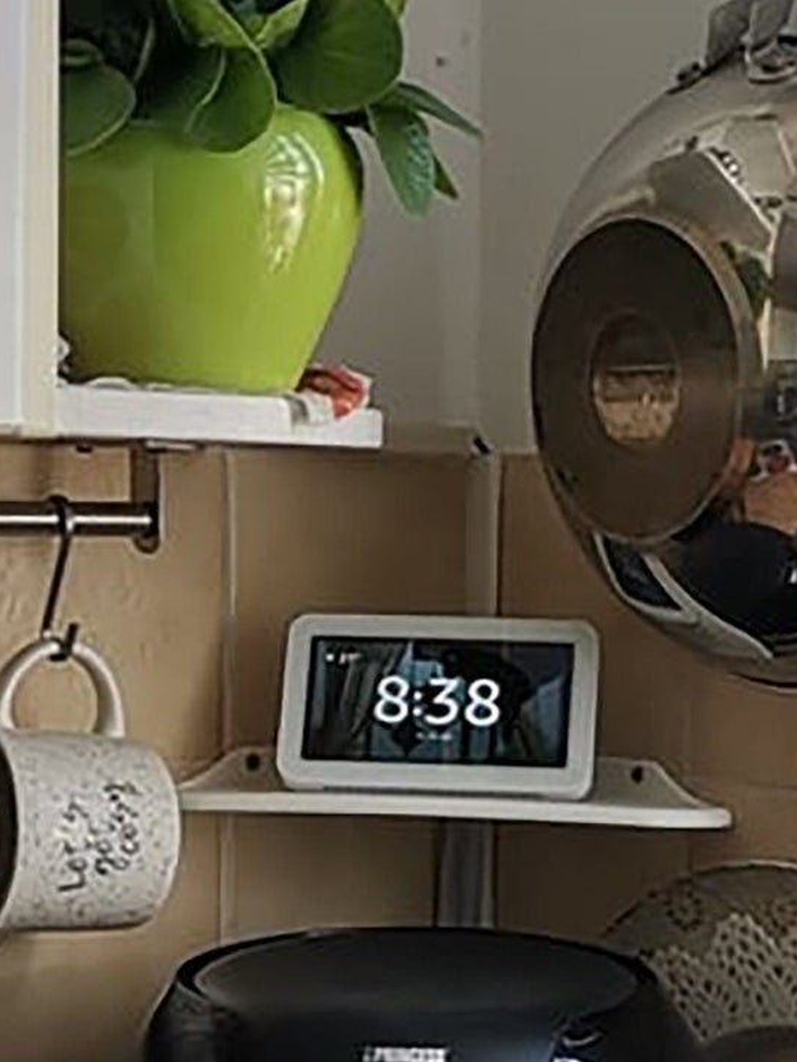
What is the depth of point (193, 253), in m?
1.510
